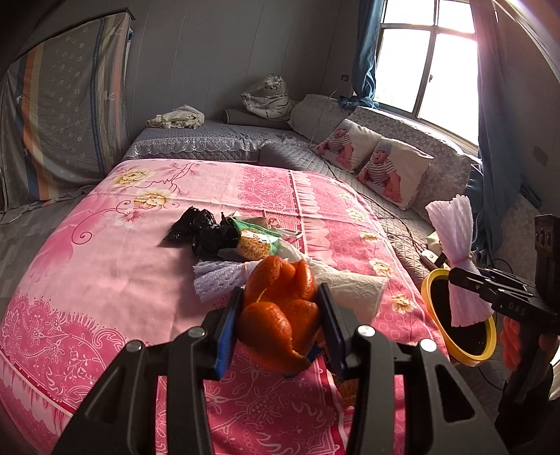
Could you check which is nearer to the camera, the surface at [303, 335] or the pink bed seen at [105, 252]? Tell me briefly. The surface at [303, 335].
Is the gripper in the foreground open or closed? Closed around something
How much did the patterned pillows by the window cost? Can't tell from the photo
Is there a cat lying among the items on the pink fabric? No
